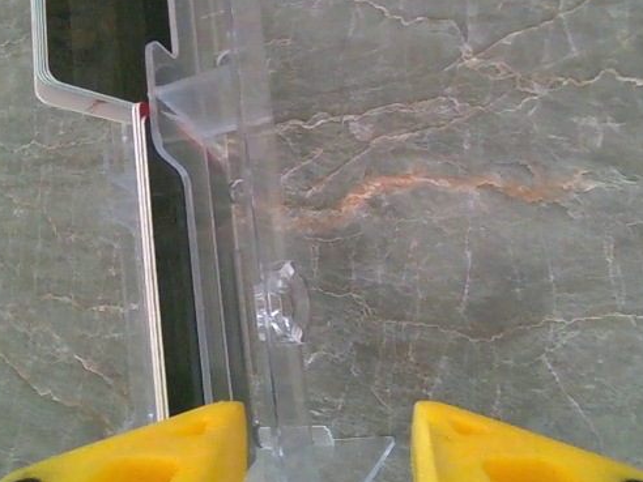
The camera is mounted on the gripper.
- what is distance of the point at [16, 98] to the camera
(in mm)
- approx. 256mm
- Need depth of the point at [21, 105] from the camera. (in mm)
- approx. 254mm
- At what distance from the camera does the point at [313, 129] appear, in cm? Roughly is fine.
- approx. 20cm
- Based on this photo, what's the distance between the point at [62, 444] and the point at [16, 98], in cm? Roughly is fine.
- approx. 17cm
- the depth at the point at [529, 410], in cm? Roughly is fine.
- approx. 17cm
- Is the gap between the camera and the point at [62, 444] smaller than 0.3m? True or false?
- true
